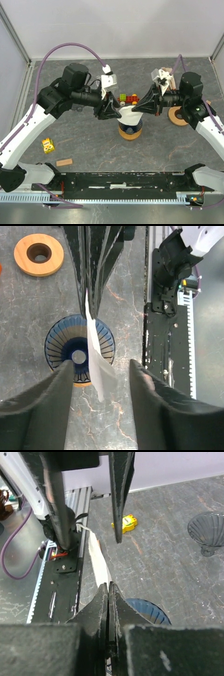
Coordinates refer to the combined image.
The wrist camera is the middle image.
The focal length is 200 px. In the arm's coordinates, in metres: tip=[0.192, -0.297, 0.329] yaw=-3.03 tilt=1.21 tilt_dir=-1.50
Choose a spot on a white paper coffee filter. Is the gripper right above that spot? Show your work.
White paper coffee filter: at (98, 361)
Going straight down, the gripper lands at: (100, 363)
Offset right in the picture ≈ -0.002 m
Offset up in the picture ≈ 0.001 m
Picture right, in the arm's axes = (cos(yaw), sin(yaw)) = (cos(-3.03), sin(-3.03)) = (-0.994, -0.111)
Picture up, in the arm's axes = (-sin(yaw), cos(yaw)) = (0.111, -0.994)
Move = offset right * picture right + offset up * picture up = -0.002 * (-0.994, -0.111) + 0.001 * (0.111, -0.994) = (0.002, -0.001) m
Goal = tip + move = (0.192, -0.297) + (0.002, -0.001) = (0.194, -0.298) m
Length of the move = sqrt(0.002^2 + (-0.001)^2) = 0.002 m
Lined up (within 0.02 m)? 0.002 < 0.02, so yes
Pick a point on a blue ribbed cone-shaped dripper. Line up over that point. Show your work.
Blue ribbed cone-shaped dripper: at (63, 342)
Going straight down, the gripper lands at: (100, 363)
Offset right in the picture ≈ -0.043 m
Offset up in the picture ≈ 0.062 m
Picture right, in the arm's axes = (cos(yaw), sin(yaw)) = (cos(-3.03), sin(-3.03)) = (-0.994, -0.111)
Picture up, in the arm's axes = (-sin(yaw), cos(yaw)) = (0.111, -0.994)
Move = offset right * picture right + offset up * picture up = -0.043 * (-0.994, -0.111) + 0.062 * (0.111, -0.994) = (0.050, -0.057) m
Goal = tip + move = (0.192, -0.297) + (0.050, -0.057) = (0.242, -0.354) m
Length of the move = sqrt(0.050^2 + (-0.057)^2) = 0.076 m
Lined up to begin with (within 0.02 m)? 0.076 >= 0.02, so no
